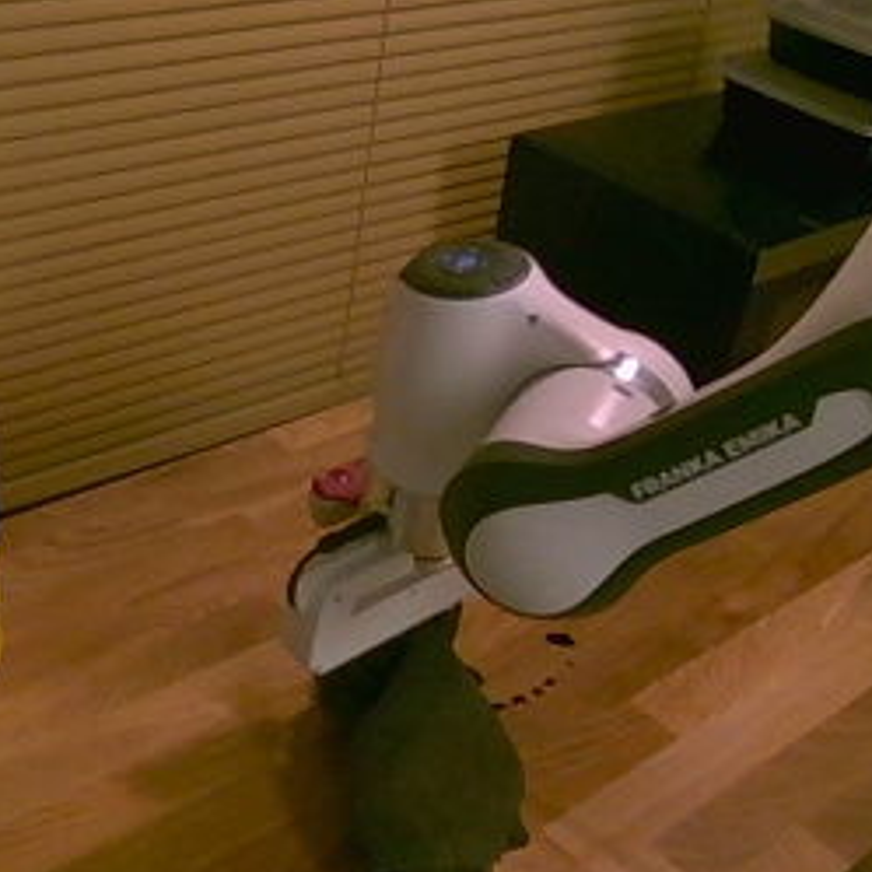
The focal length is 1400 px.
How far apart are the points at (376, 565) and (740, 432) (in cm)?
26.9
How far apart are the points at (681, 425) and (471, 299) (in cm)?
14.5
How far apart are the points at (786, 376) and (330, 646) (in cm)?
34.0
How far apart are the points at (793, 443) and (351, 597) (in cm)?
29.7
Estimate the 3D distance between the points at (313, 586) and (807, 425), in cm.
31.5
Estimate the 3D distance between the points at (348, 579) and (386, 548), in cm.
3.5
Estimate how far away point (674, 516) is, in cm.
63.4
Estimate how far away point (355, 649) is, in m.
0.853
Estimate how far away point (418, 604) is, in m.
0.866
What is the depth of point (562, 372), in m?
0.728
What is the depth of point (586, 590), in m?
0.667
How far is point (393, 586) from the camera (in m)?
0.844
